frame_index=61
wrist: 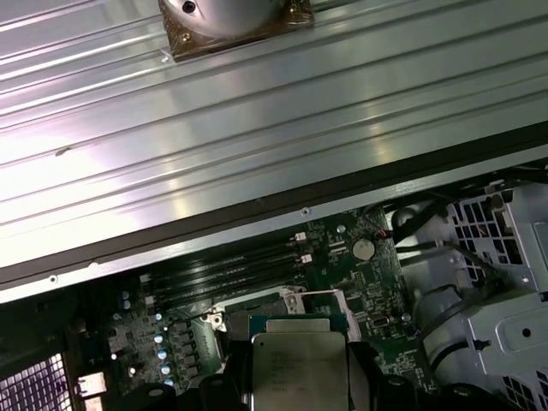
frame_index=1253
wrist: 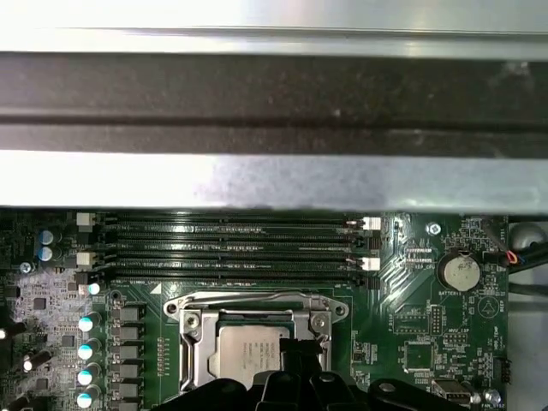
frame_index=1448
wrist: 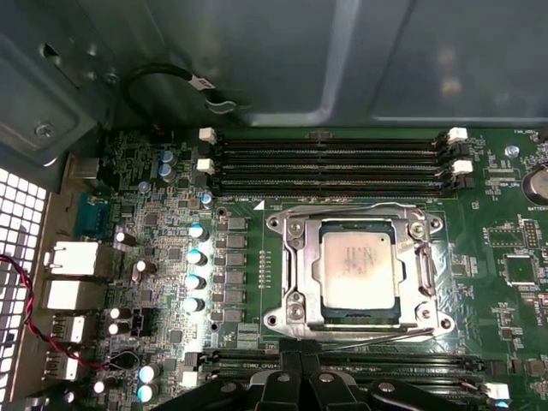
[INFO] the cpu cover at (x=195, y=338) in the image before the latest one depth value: 18.7 cm
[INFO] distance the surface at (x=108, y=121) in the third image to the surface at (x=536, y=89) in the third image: 23.0 cm
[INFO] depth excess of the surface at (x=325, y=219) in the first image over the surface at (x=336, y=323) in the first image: 16.6 cm
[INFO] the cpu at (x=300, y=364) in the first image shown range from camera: 14.9 cm
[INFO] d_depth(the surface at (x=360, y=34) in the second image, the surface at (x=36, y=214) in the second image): 2.9 cm
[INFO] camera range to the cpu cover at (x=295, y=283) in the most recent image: 18.8 cm
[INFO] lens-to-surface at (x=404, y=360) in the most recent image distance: 17.7 cm
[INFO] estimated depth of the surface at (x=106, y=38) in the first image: 38.0 cm
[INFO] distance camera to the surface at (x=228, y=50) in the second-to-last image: 21.9 cm
